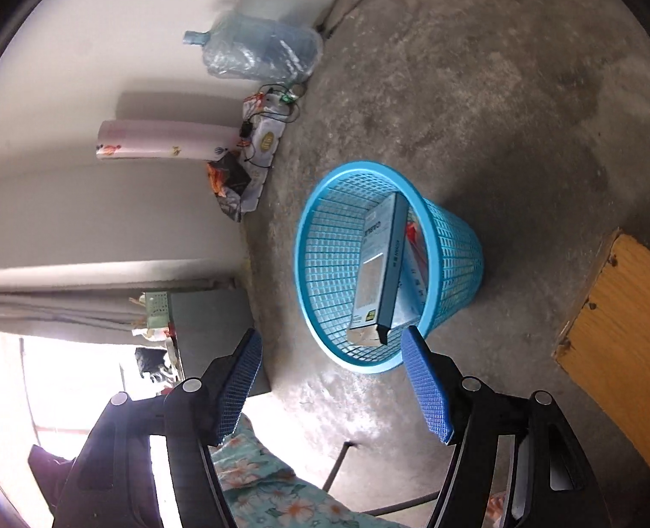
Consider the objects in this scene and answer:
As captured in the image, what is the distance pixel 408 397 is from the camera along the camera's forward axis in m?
0.490

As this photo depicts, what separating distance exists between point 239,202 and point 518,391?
1.040 metres

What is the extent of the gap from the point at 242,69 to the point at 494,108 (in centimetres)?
79.5

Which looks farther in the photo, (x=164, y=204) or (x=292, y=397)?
(x=164, y=204)

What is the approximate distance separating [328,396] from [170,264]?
92.7cm

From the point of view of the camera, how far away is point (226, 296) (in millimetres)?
1270

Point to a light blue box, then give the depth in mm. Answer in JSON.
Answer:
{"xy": [411, 295], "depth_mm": 355}

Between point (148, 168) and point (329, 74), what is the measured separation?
1.107 metres

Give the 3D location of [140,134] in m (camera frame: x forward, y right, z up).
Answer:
(0.804, -0.782, 0.547)

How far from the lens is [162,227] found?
3.620ft

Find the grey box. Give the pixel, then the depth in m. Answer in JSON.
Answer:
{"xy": [379, 278], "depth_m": 0.312}

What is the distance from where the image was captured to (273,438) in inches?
47.83

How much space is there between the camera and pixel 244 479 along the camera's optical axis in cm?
30.8

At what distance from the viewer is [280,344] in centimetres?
100.7

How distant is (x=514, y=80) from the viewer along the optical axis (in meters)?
0.265

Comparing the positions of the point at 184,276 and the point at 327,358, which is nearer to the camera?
the point at 327,358

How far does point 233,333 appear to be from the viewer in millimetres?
1195

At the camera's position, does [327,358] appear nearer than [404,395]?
No

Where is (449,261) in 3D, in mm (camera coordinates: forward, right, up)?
(236, 121, 3)
